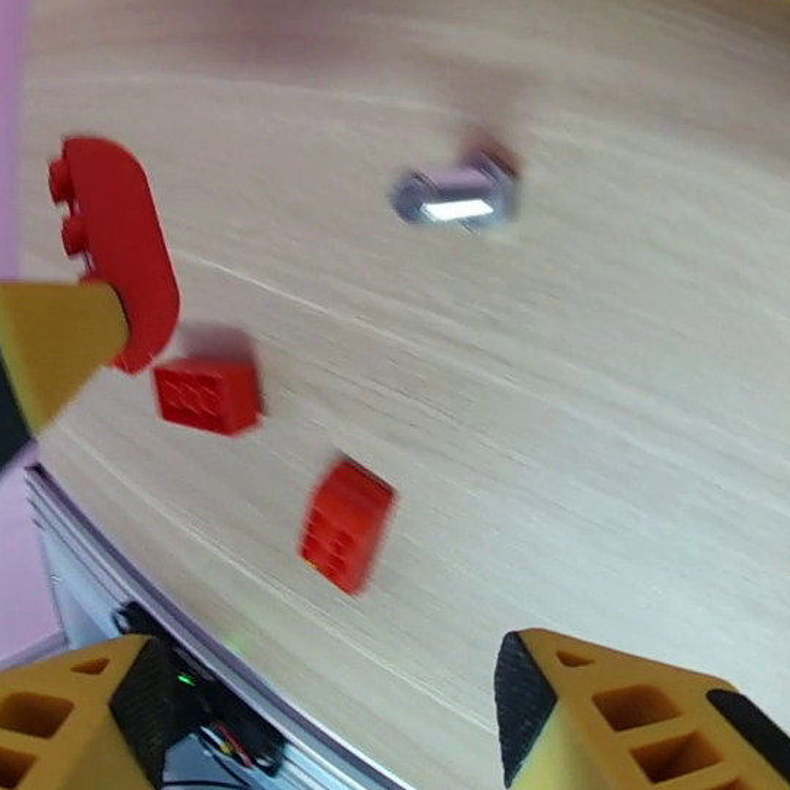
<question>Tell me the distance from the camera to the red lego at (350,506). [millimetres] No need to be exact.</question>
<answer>Roughly 261 mm.</answer>
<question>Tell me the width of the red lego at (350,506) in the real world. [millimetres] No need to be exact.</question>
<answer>Roughly 33 mm.</answer>
